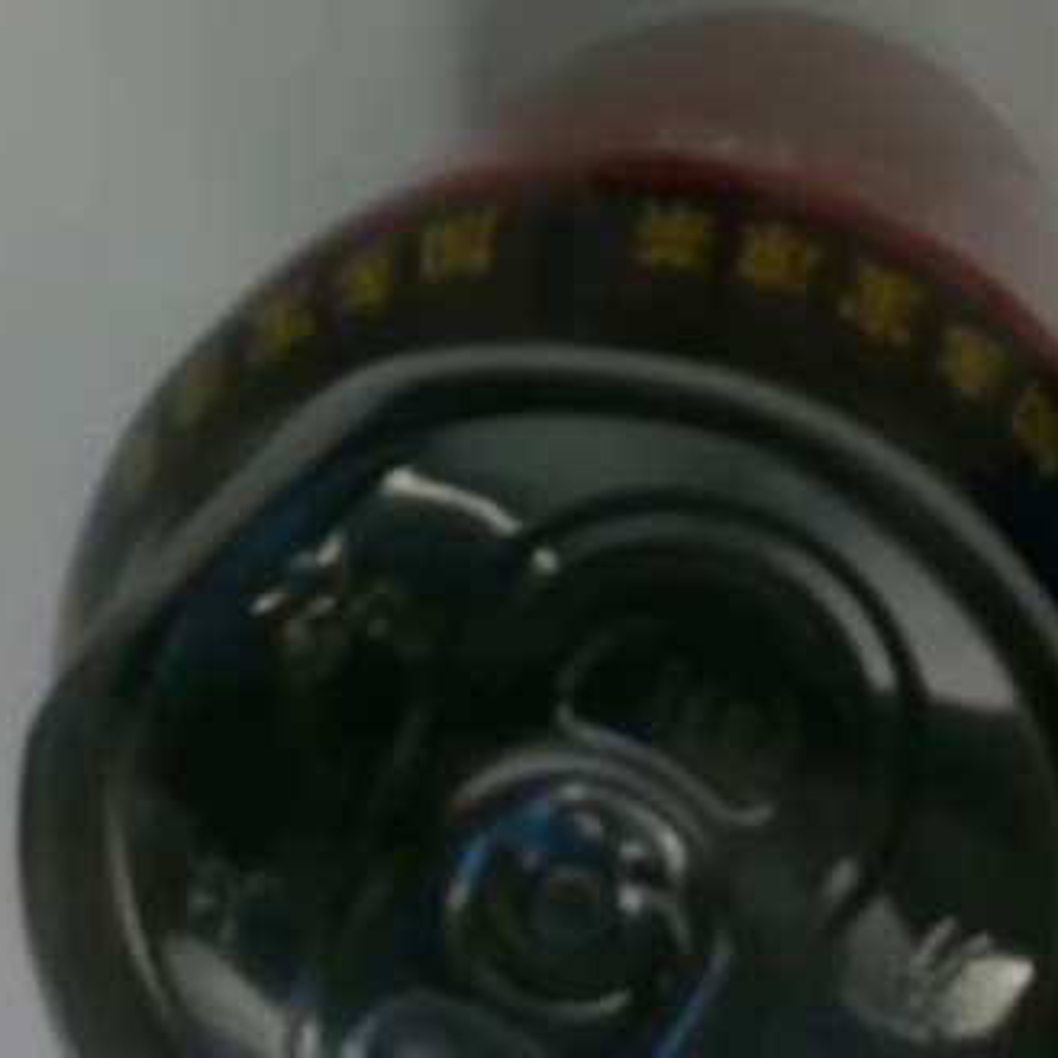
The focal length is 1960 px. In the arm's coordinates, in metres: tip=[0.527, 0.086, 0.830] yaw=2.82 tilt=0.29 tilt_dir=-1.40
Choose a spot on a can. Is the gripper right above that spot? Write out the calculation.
Can: pixel (633, 578)
Going straight down, the gripper lands at: (647, 775)
Gap right in the image ≈ 0.002 m
Gap up in the image ≈ 0.020 m
Image right, in the arm's axes = (cos(yaw), sin(yaw)) = (cos(2.82), sin(2.82)) = (-0.949, 0.316)
Image up, in the arm's axes = (-sin(yaw), cos(yaw)) = (-0.316, -0.949)
Move = gap right × image right + gap up × image up = 0.002 × (-0.949, 0.316) + 0.020 × (-0.316, -0.949) = (-0.008, -0.018) m
Goal = tip + move = (0.527, 0.086) + (-0.008, -0.018) = (0.519, 0.068) m
Distance to move = √((-0.008)² + (-0.018)²) = 0.01970 m
Lined up (within 0.02 m)? 0.01970 < 0.02, so yes
